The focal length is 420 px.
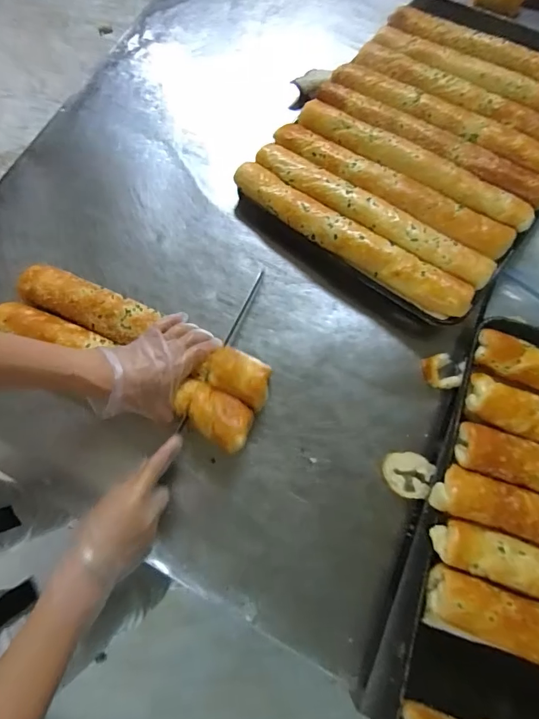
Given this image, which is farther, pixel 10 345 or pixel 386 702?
pixel 386 702

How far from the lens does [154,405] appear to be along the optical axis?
0.52 meters

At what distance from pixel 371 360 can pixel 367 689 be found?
36.7cm

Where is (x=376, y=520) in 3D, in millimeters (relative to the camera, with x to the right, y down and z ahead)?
(128, 190, 555)

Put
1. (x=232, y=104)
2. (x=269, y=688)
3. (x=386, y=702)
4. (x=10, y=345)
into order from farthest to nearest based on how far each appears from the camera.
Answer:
(x=269, y=688)
(x=232, y=104)
(x=386, y=702)
(x=10, y=345)

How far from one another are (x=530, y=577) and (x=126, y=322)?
54.7 centimetres

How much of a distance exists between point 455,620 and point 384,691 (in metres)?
0.11

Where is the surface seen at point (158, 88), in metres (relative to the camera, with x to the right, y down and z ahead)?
(-0.200, -0.492, 0.690)

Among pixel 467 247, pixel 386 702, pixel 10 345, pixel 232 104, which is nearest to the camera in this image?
pixel 10 345

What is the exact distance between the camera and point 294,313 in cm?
62.3

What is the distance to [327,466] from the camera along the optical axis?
56.7 centimetres

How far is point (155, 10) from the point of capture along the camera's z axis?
74.5 centimetres

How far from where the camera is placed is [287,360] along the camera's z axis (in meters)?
0.60

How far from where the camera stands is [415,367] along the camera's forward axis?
0.60 metres

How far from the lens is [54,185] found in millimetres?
655

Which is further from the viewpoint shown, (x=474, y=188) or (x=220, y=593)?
(x=474, y=188)

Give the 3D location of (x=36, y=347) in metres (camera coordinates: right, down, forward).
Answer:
(-0.248, -0.016, 0.436)

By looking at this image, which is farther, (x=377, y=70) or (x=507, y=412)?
(x=377, y=70)

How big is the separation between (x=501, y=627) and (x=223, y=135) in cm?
89.0

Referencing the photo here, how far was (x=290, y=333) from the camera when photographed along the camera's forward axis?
0.62m

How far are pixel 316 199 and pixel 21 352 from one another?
436mm

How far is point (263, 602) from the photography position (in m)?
0.53

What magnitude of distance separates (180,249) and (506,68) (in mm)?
610
